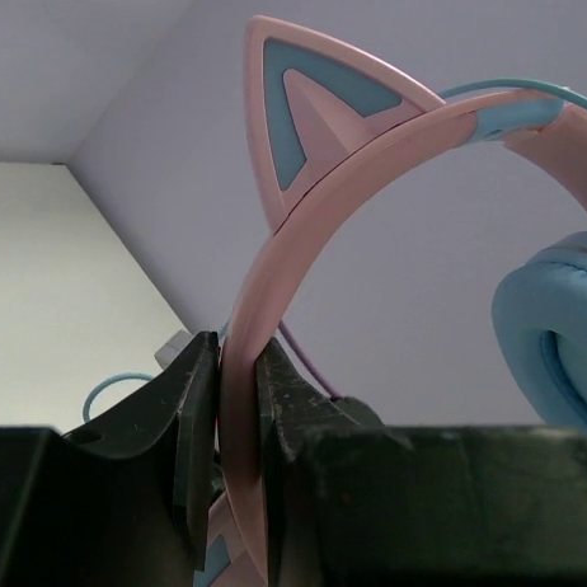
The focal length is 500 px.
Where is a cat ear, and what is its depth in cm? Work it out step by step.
Position in the image: (322, 97)
Endpoints: (249, 21), (349, 154)
Size in the image = √((349 − 249)² + (154 − 21)²) = 166 px
Actual size ≈ 4.0 cm
Distance from the camera = focal length × actual size ÷ size in the image = 500 × 4.0 ÷ 166 = 12.0 cm
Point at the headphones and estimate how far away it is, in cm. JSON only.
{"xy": [338, 123], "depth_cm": 12.0}
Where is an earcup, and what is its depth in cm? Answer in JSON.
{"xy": [576, 314], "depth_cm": 12.4}
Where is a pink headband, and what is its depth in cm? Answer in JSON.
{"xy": [356, 154], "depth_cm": 11.9}
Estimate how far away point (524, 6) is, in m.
0.59
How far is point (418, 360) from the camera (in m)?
0.72
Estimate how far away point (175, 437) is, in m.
0.08
